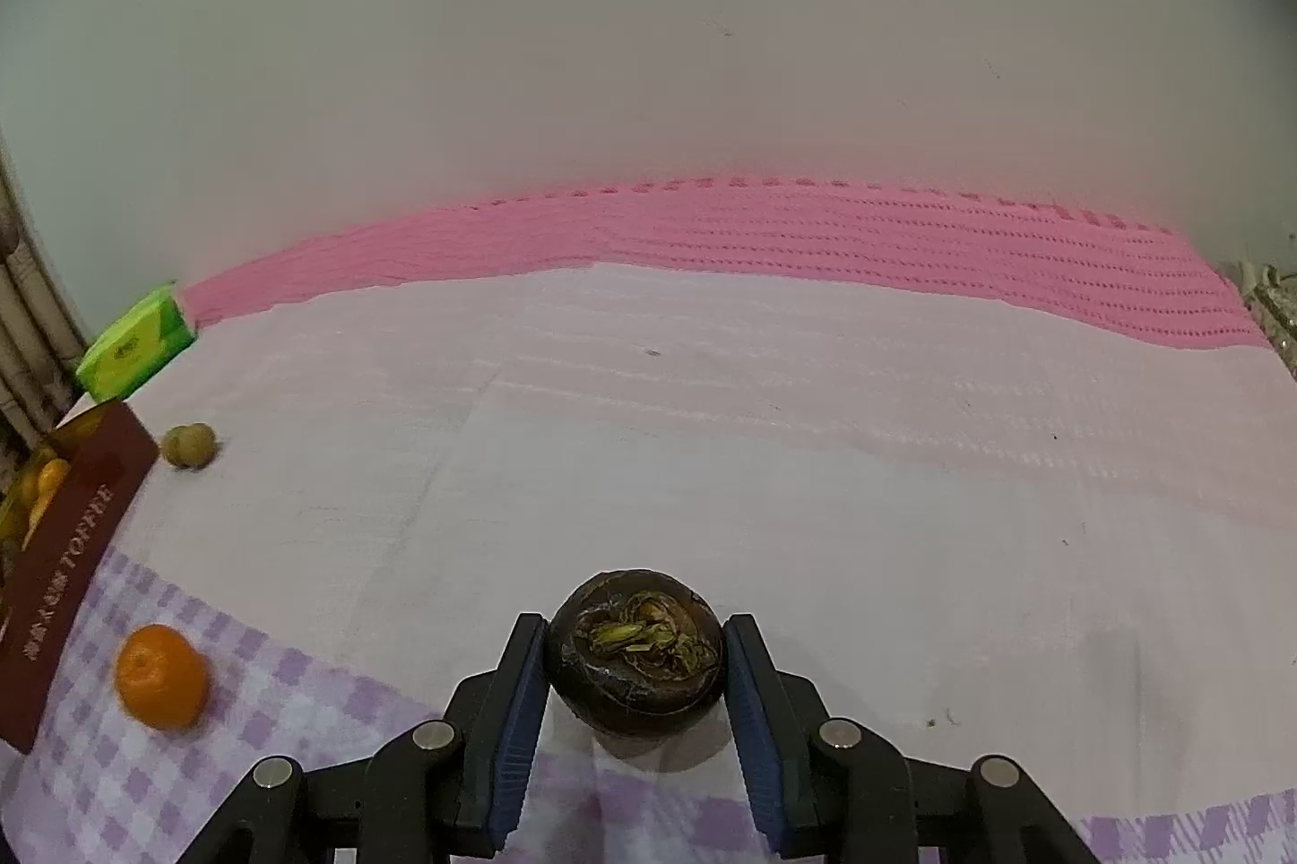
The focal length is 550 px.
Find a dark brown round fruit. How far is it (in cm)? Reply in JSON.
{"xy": [635, 642], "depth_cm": 10.5}
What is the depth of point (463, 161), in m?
0.41
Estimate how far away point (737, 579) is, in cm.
15.6
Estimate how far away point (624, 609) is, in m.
0.11
